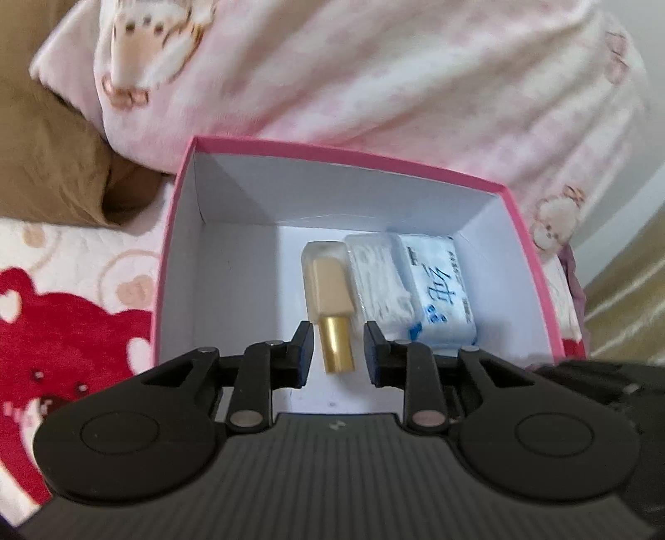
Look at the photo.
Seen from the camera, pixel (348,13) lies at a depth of 6.8 in.
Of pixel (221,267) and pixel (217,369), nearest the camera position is pixel (217,369).
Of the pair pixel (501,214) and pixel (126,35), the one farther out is pixel (501,214).
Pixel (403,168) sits 9.4 in from the camera.
